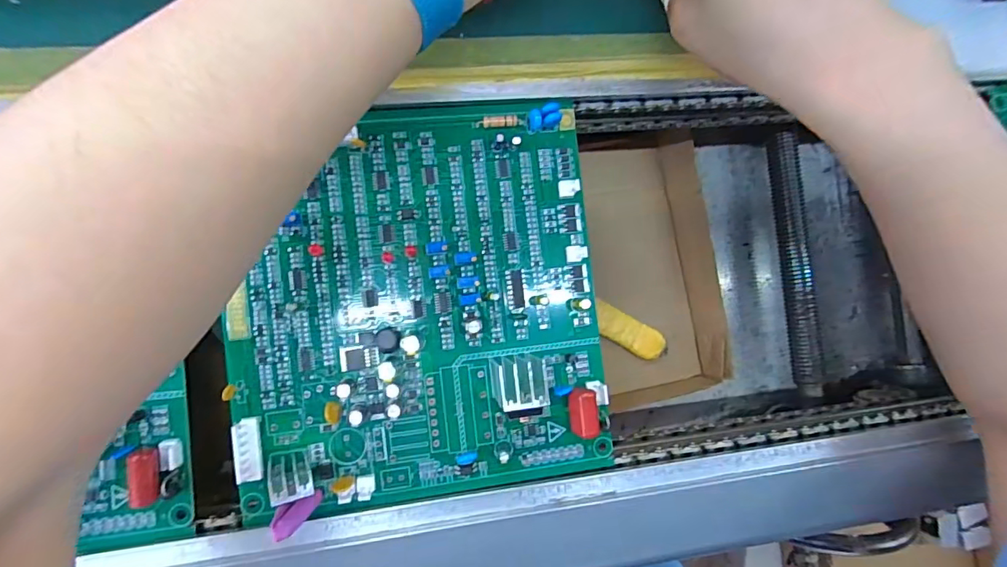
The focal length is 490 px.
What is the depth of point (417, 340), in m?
0.23
